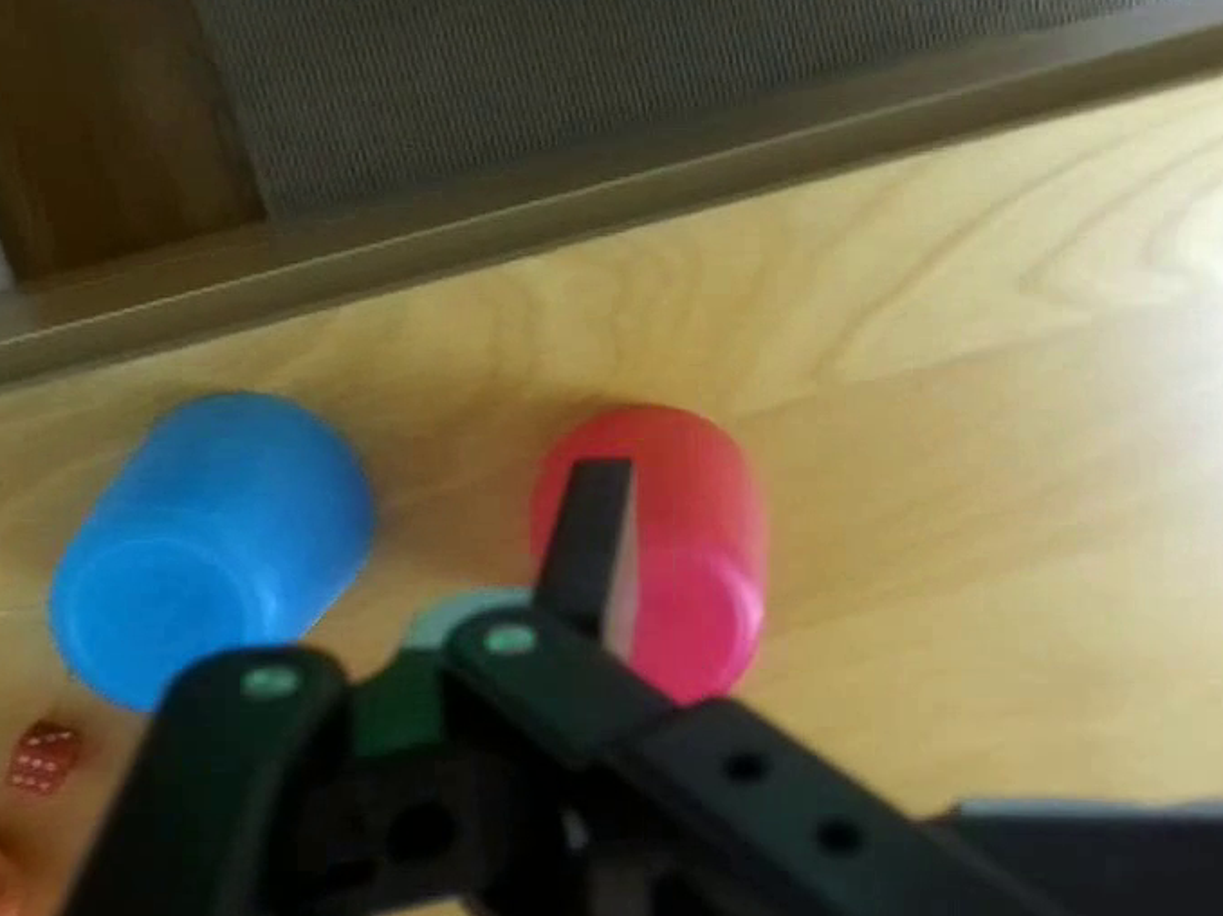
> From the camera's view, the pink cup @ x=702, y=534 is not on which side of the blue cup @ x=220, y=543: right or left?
Left
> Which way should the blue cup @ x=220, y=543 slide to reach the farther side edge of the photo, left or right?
Right
